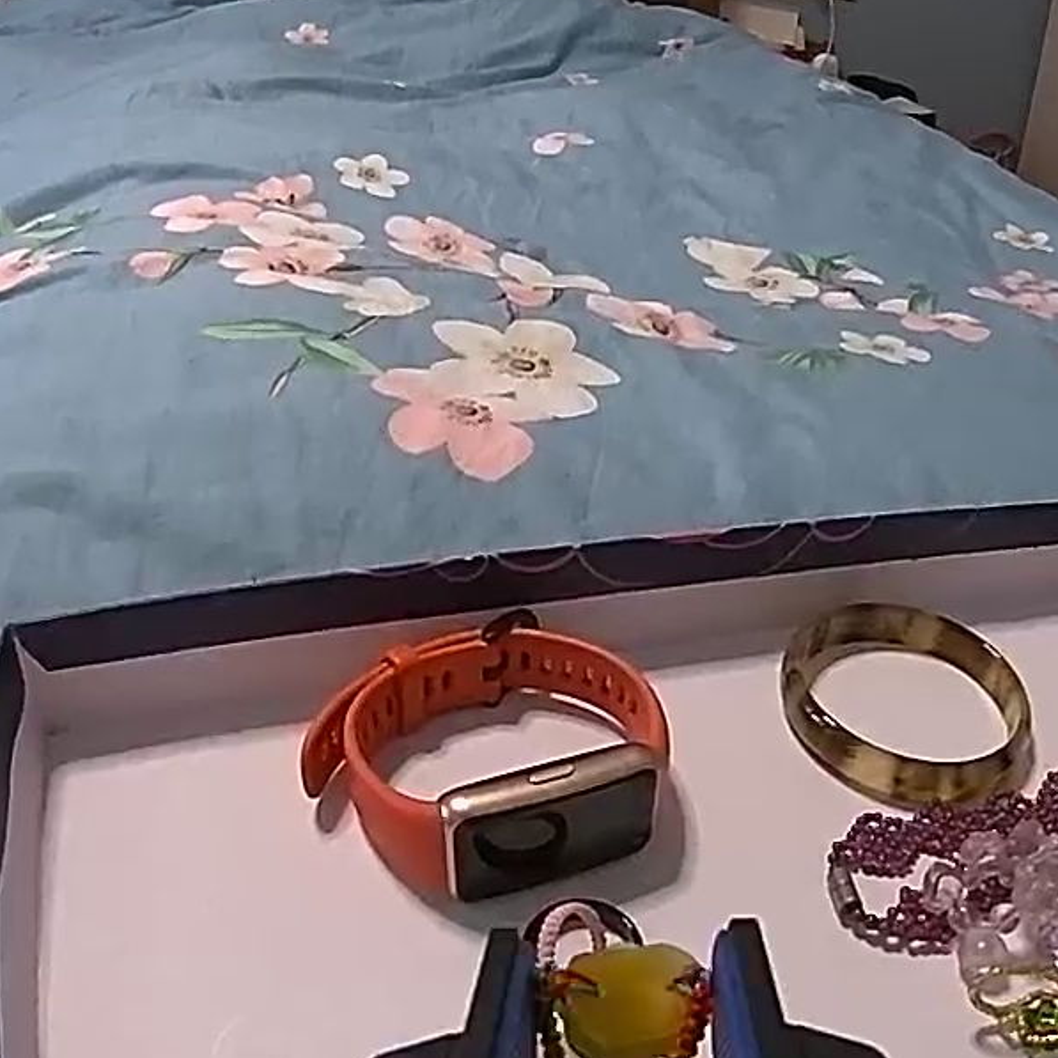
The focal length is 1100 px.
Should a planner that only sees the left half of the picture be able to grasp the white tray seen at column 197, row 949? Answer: Yes
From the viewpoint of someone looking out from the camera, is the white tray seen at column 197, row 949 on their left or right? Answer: Left
